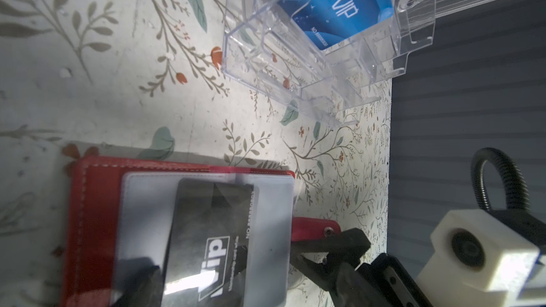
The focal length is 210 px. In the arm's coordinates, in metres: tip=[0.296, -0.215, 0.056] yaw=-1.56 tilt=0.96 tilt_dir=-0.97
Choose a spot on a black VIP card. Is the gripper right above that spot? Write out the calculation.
Black VIP card: at (203, 298)
Where the gripper would land: (217, 260)
Error right in the image: about -0.008 m
Error up in the image: about -0.015 m
Image right, in the arm's axes = (cos(yaw), sin(yaw)) = (cos(-1.56), sin(-1.56)) = (0.011, -1.000)
Image up, in the arm's axes = (-sin(yaw), cos(yaw)) = (1.000, 0.011)
Move = error right * image right + error up * image up = -0.008 * (0.011, -1.000) + (-0.015) * (1.000, 0.011) = (-0.015, 0.008) m
Target = tip + move = (0.296, -0.215) + (-0.015, 0.008) = (0.281, -0.207) m
Length of the move = sqrt((-0.015)^2 + 0.008^2) = 0.017 m
Lined up (within 0.02 m)? 0.017 < 0.02, so yes
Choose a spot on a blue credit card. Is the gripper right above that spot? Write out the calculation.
Blue credit card: at (341, 0)
Where the gripper would land: (217, 260)
Error right in the image: about 0.068 m
Error up in the image: about 0.142 m
Image right, in the arm's axes = (cos(yaw), sin(yaw)) = (cos(-1.56), sin(-1.56)) = (0.011, -1.000)
Image up, in the arm's axes = (-sin(yaw), cos(yaw)) = (1.000, 0.011)
Move = error right * image right + error up * image up = 0.068 * (0.011, -1.000) + 0.142 * (1.000, 0.011) = (0.143, -0.066) m
Target = tip + move = (0.296, -0.215) + (0.143, -0.066) = (0.439, -0.281) m
Length of the move = sqrt(0.143^2 + (-0.066)^2) = 0.157 m
Lined up (within 0.02 m)? 0.157 >= 0.02, so no
